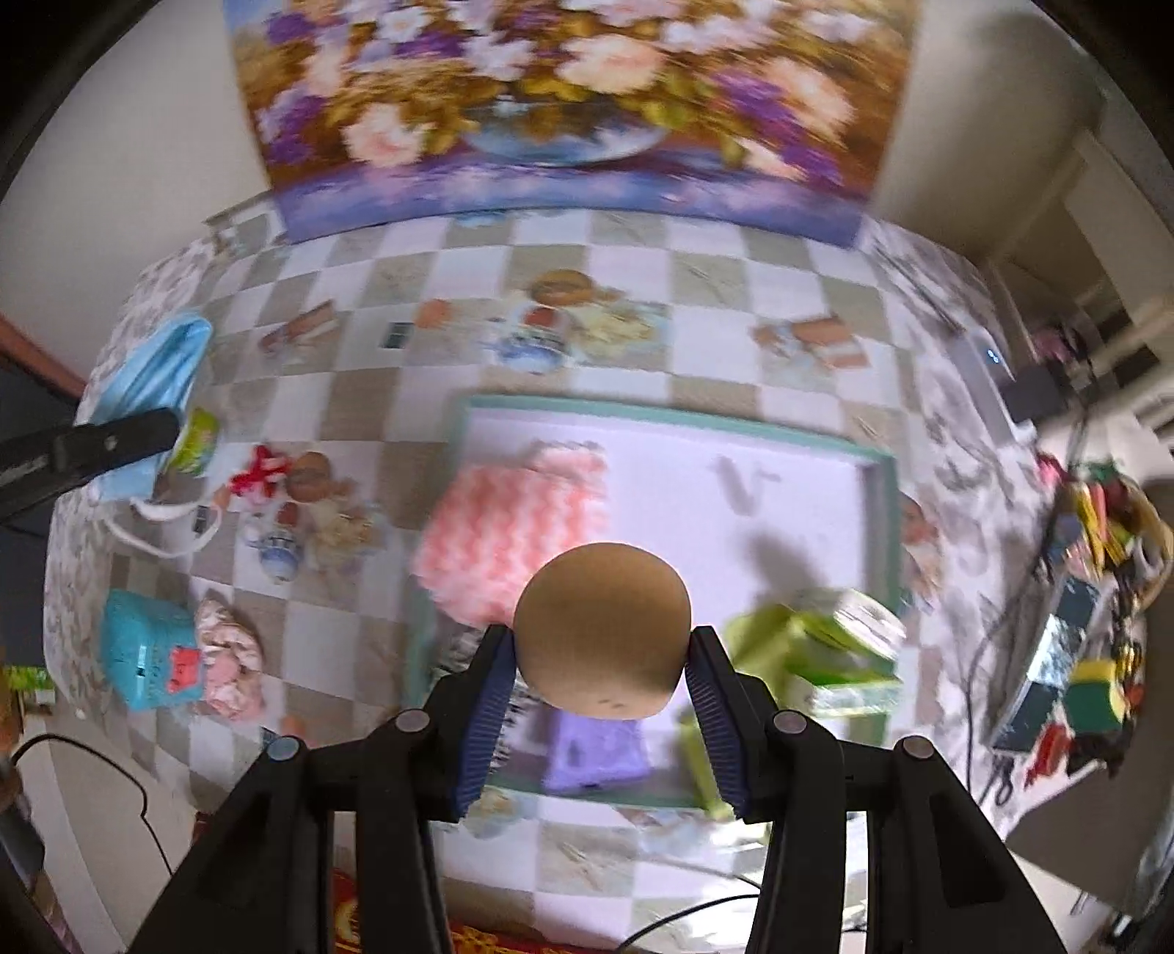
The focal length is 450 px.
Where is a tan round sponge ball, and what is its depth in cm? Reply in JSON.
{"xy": [602, 632], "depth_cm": 10.7}
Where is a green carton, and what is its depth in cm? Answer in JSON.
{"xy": [822, 654], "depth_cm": 25.8}
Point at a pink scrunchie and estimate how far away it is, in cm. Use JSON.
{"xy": [228, 654], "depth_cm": 24.3}
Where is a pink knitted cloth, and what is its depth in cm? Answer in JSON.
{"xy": [514, 529], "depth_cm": 24.4}
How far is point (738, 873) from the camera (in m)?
0.229
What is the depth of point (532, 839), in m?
0.240
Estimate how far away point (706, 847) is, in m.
0.236
